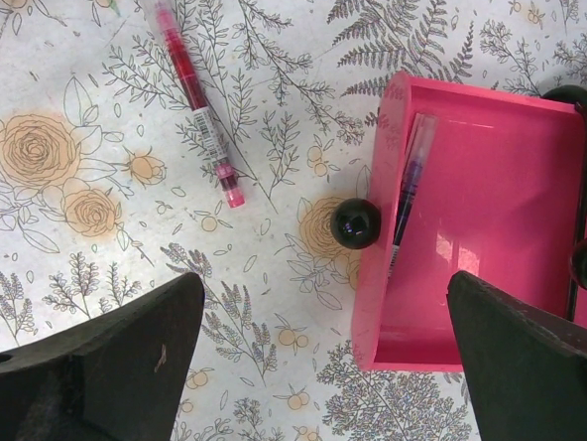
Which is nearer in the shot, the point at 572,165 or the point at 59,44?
the point at 59,44

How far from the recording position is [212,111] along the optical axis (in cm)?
25.4

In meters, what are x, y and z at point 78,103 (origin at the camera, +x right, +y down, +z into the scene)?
(-0.115, -0.063, 0.241)

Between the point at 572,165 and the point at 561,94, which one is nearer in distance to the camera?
the point at 561,94

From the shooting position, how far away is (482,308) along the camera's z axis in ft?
0.369

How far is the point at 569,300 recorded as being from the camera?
0.243 meters

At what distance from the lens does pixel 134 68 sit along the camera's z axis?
0.243 meters

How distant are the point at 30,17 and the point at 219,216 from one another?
0.459ft

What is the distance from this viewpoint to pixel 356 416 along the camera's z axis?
0.299 meters

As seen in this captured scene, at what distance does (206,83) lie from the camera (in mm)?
251

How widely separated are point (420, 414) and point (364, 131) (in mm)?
210

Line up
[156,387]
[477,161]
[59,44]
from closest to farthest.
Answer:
[156,387]
[59,44]
[477,161]

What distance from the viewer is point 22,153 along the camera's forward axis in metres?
0.240

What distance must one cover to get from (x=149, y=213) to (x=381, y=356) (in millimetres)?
163

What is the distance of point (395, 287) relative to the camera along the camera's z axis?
282 millimetres

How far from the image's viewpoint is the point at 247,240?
0.878ft

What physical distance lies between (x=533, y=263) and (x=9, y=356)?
30.4 cm

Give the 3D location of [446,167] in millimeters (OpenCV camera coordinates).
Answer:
(100, -35, 273)

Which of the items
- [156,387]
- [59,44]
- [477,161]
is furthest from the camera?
[477,161]

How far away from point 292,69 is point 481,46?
130 mm

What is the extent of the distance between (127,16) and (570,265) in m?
0.271

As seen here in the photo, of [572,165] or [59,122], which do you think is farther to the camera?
[572,165]

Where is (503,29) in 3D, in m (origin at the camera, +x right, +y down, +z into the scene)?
(0.141, -0.128, 0.278)
